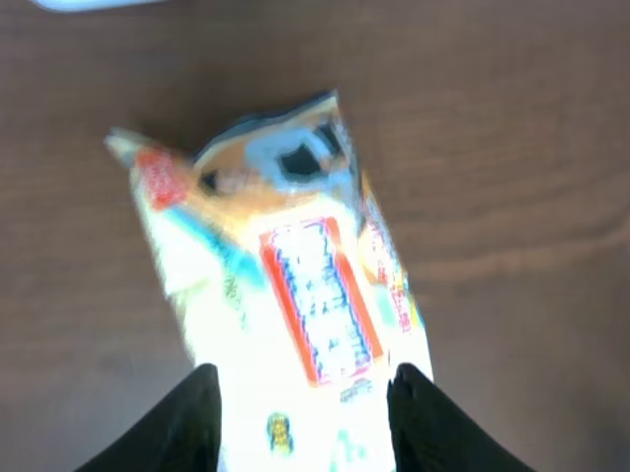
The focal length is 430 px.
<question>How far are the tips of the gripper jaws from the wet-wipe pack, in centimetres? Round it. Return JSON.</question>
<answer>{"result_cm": 11}</answer>
